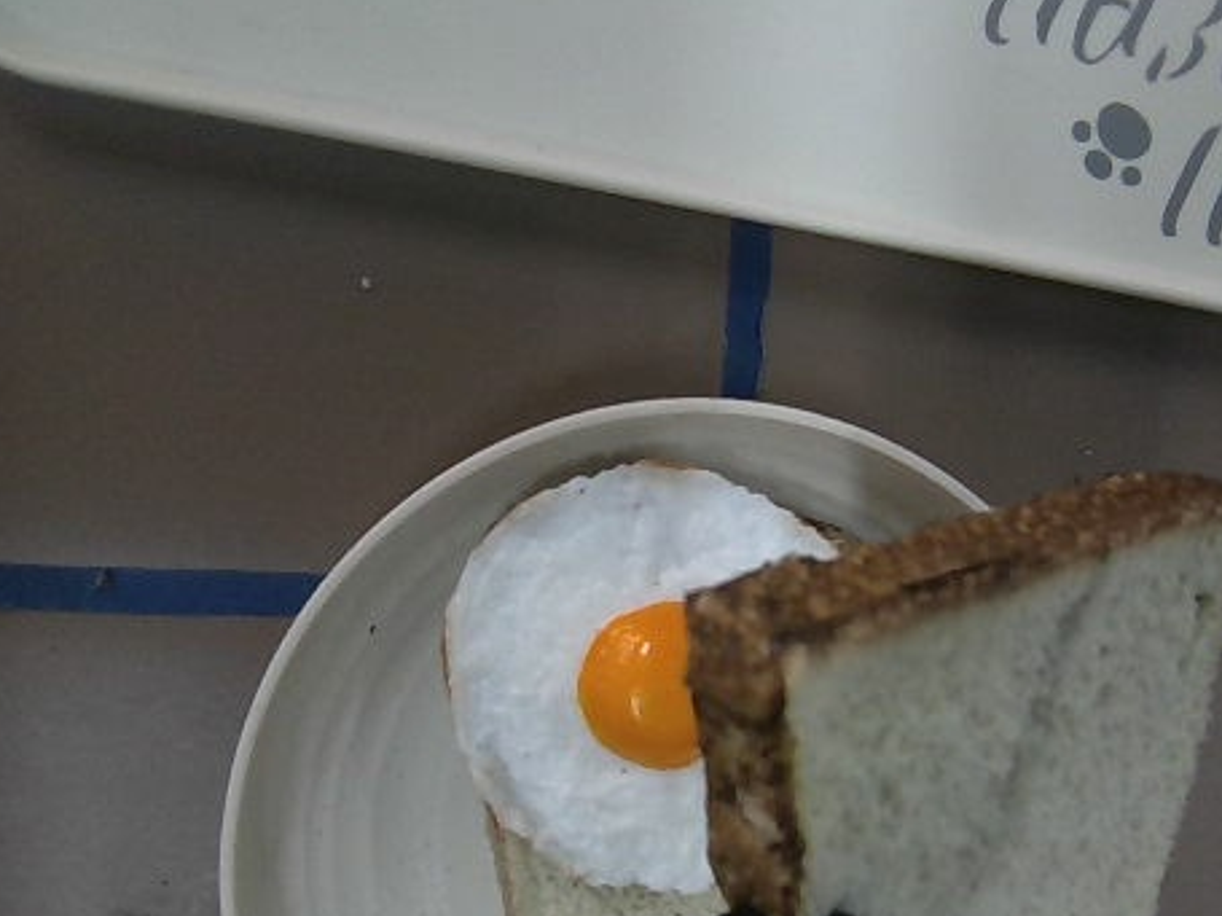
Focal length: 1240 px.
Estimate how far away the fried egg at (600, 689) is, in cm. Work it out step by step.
Physical span ≈ 8.6 cm
Opposite edges: (540, 851), (682, 468)
Span in the image = sqrt((682 - 540)^2 + (851 - 468)^2) = 408 px
Distance from the camera = focal length * physical span / span in the image = 1240 * 8.6 / 408 = 26.1 cm
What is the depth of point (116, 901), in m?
0.27
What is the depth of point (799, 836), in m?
0.15
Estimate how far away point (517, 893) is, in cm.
26.6
